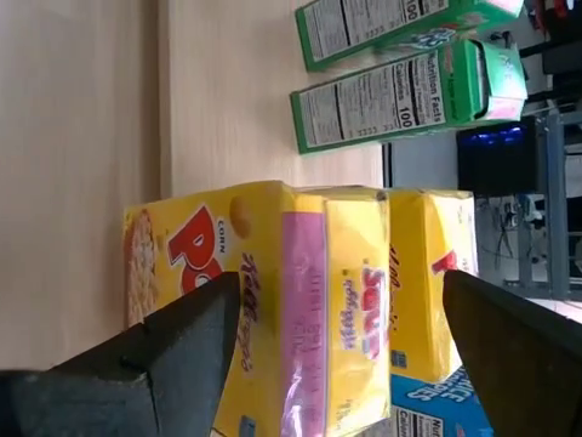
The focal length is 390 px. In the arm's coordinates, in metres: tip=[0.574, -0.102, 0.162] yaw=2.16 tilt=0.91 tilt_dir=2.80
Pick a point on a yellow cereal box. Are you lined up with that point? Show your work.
Yellow cereal box: pixel (260, 273)
Spot straight below the gripper: (348, 284)
Offset right in the picture ≈ -0.019 m
Offset up in the picture ≈ 0.003 m
Picture right, in the arm's axes = (cos(yaw), sin(yaw)) = (cos(2.16), sin(2.16)) = (-0.556, 0.831)
Picture up, in the arm's axes = (-sin(yaw), cos(yaw)) = (-0.831, -0.556)
Move = offset right * picture right + offset up * picture up = -0.019 * (-0.556, 0.831) + 0.003 * (-0.831, -0.556) = (0.008, -0.017) m
New position = tip + move = (0.574, -0.102) + (0.008, -0.017) = (0.582, -0.119) m
Length of the move = sqrt(0.008^2 + (-0.017)^2) = 0.019 m
Lined up (within 0.02 m)? 0.019 < 0.02, so yes
